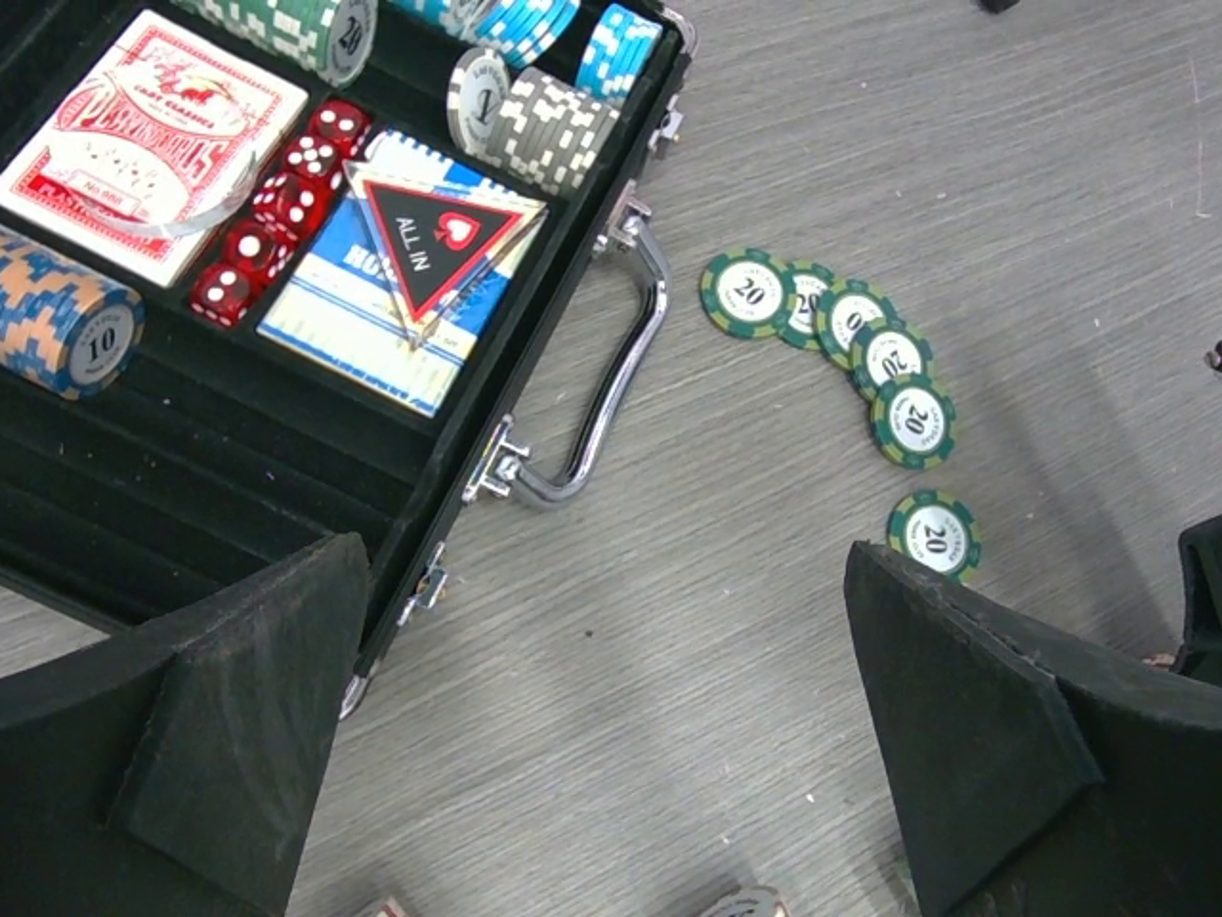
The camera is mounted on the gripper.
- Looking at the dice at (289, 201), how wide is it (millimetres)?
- approx. 25 mm
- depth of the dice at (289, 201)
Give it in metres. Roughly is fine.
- approx. 0.29 m
